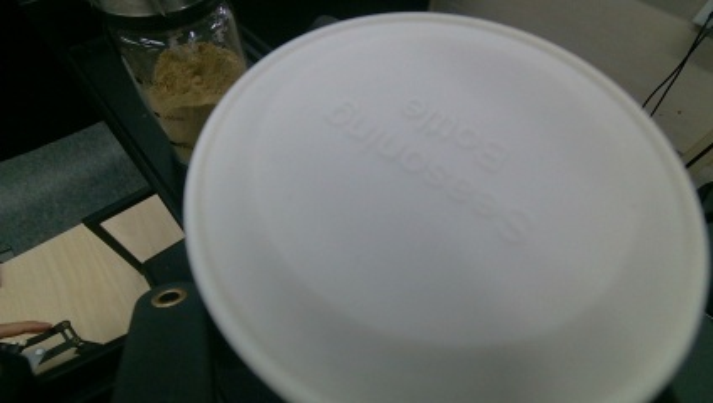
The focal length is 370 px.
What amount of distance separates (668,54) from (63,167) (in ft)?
7.472

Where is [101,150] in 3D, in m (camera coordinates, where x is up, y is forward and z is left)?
(0.204, 1.451, 1.016)

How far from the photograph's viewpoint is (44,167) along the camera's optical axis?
1.379 metres

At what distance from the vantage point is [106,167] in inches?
55.22

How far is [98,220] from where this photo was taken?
517 millimetres

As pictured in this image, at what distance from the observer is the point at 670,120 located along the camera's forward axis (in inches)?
56.22

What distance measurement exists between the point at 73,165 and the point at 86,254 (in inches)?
44.40

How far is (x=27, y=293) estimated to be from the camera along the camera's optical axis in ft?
1.631

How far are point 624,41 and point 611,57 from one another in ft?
0.232

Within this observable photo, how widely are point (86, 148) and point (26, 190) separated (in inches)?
9.79

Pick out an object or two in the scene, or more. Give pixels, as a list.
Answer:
- white round-lidded container (446,202)

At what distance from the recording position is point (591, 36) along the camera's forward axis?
1.411m

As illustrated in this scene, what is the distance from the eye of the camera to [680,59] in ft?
4.236

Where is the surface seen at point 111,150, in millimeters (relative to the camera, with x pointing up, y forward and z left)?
(204, 1455, 978)

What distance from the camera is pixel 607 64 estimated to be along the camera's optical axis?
4.718ft
